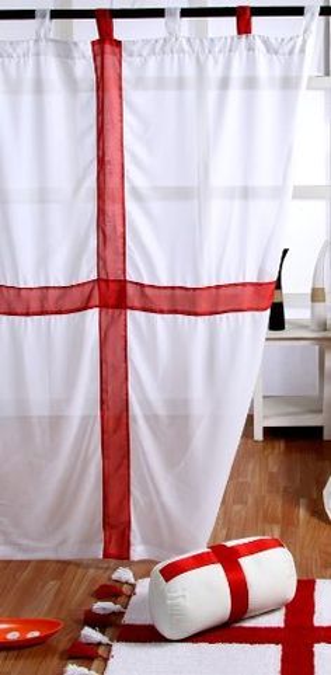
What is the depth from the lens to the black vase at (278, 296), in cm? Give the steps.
Opposite edges: (283, 249), (279, 331)
Actual size across the line of sight ~ 31.4 cm
Apparent size = sqrt((283 - 279)**2 + (331 - 249)**2) = 82 px
Focal length ~ 1230 px
Depth = focal length * actual size / apparent size = 1230 * 31.4 / 82 = 471.0 cm
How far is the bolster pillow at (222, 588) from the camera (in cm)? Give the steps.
Opposite edges: (149, 608), (294, 562)
Actual size across the line of sight ~ 33.7 cm
Apparent size = sqrt((294 - 149)**2 + (608 - 562)**2) = 152 px
Depth = focal length * actual size / apparent size = 1230 * 33.7 / 152 = 272.7 cm
